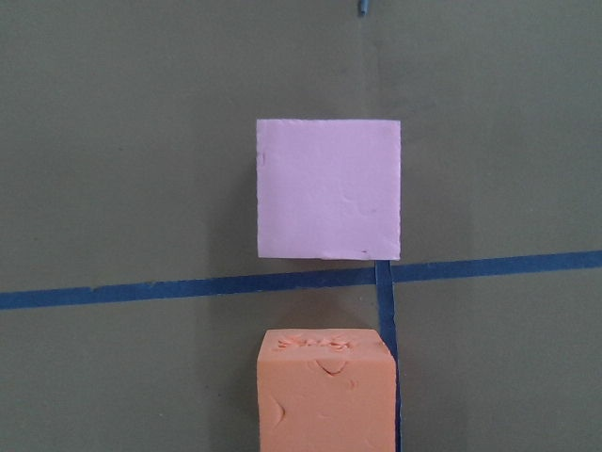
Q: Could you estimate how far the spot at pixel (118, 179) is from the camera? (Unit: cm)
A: 24.7 centimeters
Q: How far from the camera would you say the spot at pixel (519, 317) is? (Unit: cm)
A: 25.0 centimeters
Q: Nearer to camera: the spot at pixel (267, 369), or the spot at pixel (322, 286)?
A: The spot at pixel (267, 369)
